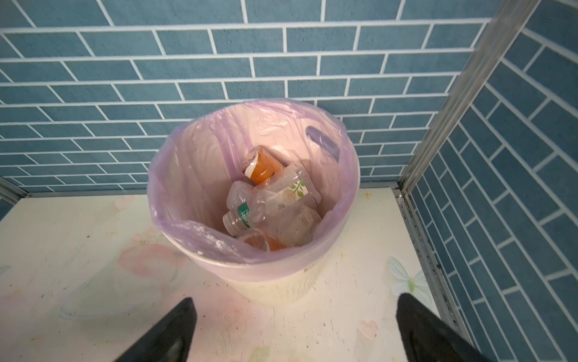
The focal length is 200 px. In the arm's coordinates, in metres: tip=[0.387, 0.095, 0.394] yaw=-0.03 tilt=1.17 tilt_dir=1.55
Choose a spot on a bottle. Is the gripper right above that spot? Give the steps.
Bottle: at (262, 165)
Where the gripper would land: (296, 356)
Gap right in the picture: about -0.060 m
Gap up in the picture: about 0.250 m
Picture right, in the arm's axes = (cos(yaw), sin(yaw)) = (cos(-0.03), sin(-0.03)) = (1.000, -0.030)
Picture up, in the arm's axes = (-sin(yaw), cos(yaw)) = (0.030, 1.000)
Move = gap right * picture right + gap up * picture up = -0.060 * (1.000, -0.030) + 0.250 * (0.030, 1.000) = (-0.052, 0.252) m
New position = tip + move = (0.387, 0.095) + (-0.052, 0.252) = (0.335, 0.347) m
Length of the move = sqrt((-0.052)^2 + 0.252^2) = 0.257 m
Lined up (within 0.02 m)? 0.257 >= 0.02, so no
